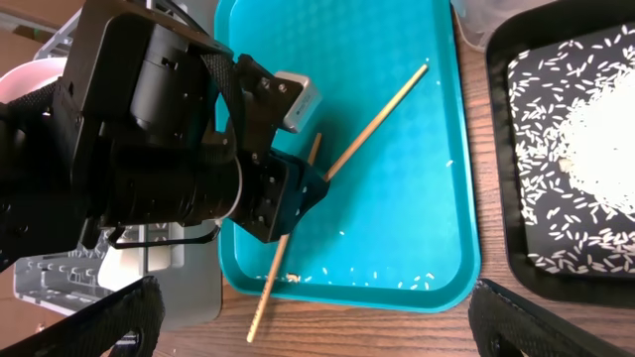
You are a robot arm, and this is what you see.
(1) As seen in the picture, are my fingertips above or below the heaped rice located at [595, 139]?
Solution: Below.
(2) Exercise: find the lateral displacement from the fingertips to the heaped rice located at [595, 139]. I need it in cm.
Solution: Right 18.8 centimetres.
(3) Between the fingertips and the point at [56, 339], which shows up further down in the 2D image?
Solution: The point at [56, 339].
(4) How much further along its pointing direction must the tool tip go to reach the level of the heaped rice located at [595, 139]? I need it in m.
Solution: 0.136 metres.
